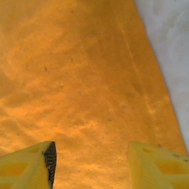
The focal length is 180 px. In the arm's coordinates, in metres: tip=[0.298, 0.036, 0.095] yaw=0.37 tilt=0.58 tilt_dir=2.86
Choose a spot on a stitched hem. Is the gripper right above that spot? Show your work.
Stitched hem: at (148, 95)
Spot straight below the gripper: (132, 111)
Gap right in the picture ≈ 0.014 m
Gap up in the picture ≈ 0.017 m
Picture right, in the arm's axes = (cos(yaw), sin(yaw)) = (cos(0.37), sin(0.37)) = (0.932, 0.362)
Picture up, in the arm's axes = (-sin(yaw), cos(yaw)) = (-0.362, 0.932)
Move = gap right · picture right + gap up · picture up = 0.014 · (0.932, 0.362) + 0.017 · (-0.362, 0.932) = (0.007, 0.021) m
Goal = tip + move = (0.298, 0.036) + (0.007, 0.021) = (0.305, 0.057) m
Distance to move = √(0.007² + 0.021²) = 0.022 m
Lined up (within 0.02 m)? 0.022 ≥ 0.02, so no
